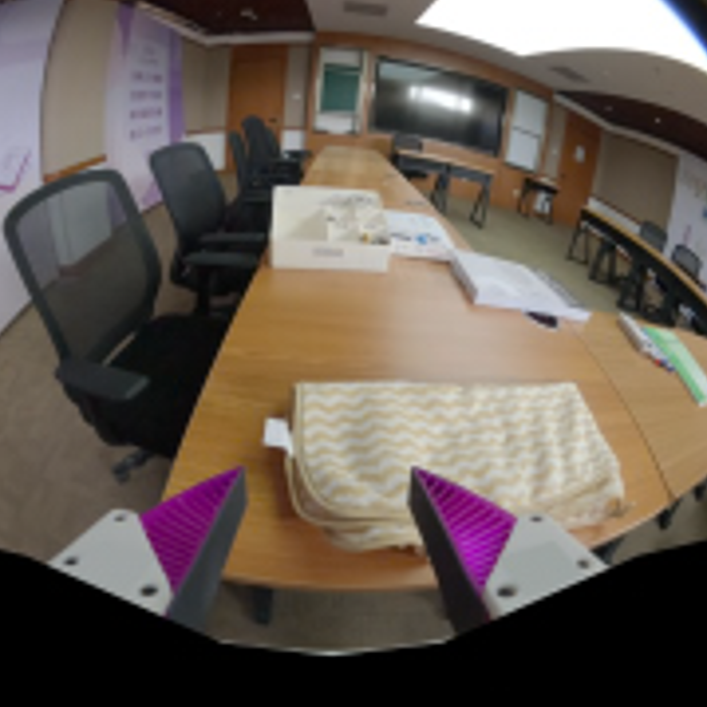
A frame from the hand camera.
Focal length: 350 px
> Depth to the point at 159,306, please. Answer in feet. Leave out the unit.
5.9
> Distance, the point at 353,156 to the point at 159,306 (feet)? Leave out the unit.
5.5
> camera to the point at 487,152 distance pls
Answer in feet. Leave out the unit.
16.3
> Estimate the camera's range to the point at 468,152. Answer in feet. Leave out the unit.
16.4
> The point at 124,499 and the point at 353,156: which of them is farther from the lens?
point at 353,156
> If you measured straight from the point at 590,171 to the point at 124,499 with a ruler, what would you get (feet)? Leave out the unit.
27.2
> The point at 590,171 is how far from the camera (feet)? Leave out the unit.
16.7
